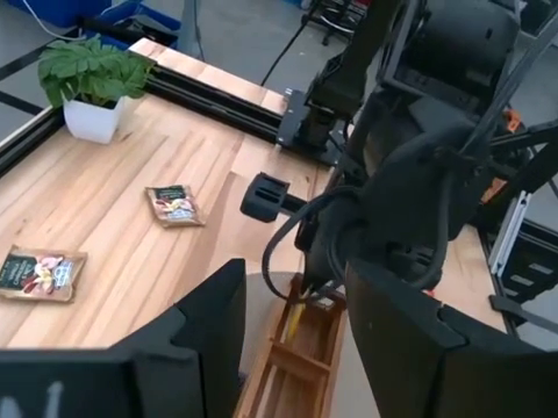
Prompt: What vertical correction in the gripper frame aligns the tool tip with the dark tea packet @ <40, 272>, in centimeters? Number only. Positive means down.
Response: 13.4

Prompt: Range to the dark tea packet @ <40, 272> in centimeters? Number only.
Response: 38.6

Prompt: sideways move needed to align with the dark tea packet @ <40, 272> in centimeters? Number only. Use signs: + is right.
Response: -24.1

